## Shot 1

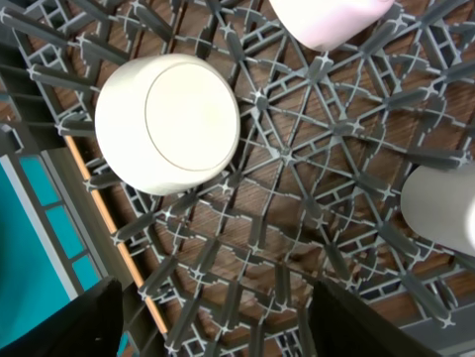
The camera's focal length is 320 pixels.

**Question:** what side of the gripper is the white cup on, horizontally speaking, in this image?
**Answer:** Left.

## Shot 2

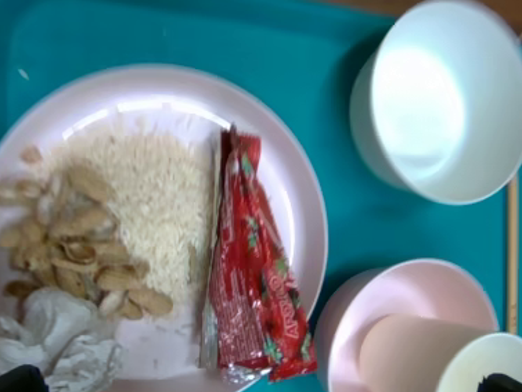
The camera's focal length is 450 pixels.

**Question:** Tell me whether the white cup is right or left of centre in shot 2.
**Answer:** Right.

